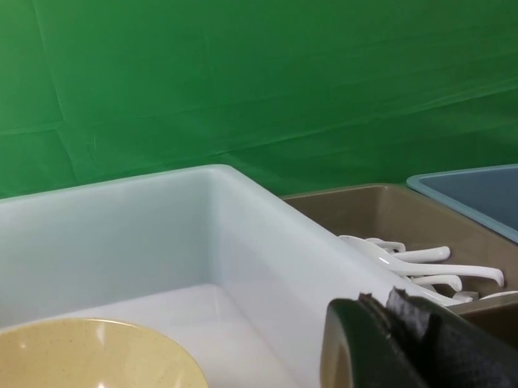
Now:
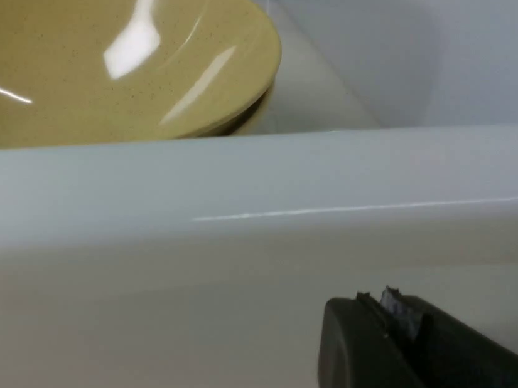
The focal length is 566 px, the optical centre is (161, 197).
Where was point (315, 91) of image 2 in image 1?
[258, 387]
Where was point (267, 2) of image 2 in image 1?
[208, 293]
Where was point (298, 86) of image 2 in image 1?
[243, 383]
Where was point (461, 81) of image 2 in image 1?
hidden
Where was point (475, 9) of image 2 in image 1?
hidden
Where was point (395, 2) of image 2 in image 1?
[300, 313]
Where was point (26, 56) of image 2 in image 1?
out of view
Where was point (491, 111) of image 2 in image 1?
out of view
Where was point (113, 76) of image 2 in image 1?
out of view
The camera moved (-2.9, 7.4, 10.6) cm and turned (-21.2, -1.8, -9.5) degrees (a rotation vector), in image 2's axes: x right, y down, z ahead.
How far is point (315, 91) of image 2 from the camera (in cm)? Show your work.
Same point in image 1: (258, 387)
Lens distortion: small
Corrected for the turn = (258, 387) rotated by (21.2, 1.8, 9.5) degrees = (256, 186)
Disparity in y = 186 - 91 = 95 px
Pixels from centre = 186 - 197 = -11 px
Depth = (focal length * move down - pixels from centre * move ahead) / disparity = (566 * 7.4 - (-11) * 10.6) / 95 = (4188.4 - (-116.6)) / 95 = 4305 / 95 = 45.3 cm
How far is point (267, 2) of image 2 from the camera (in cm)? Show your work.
Same point in image 1: (208, 293)
Lens distortion: small
Corrected for the turn = (208, 293) rotated by (21.2, 1.8, 9.5) degrees = (227, 90)
Disparity in y = 90 - 2 = 88 px
Pixels from centre = 90 - 197 = -107 px
Depth = (focal length * move down - pixels from centre * move ahead) / disparity = (566 * 7.4 - (-107) * 10.6) / 88 = (4188.4 - (-1134.2)) / 88 = 5322.6 / 88 = 60.5 cm
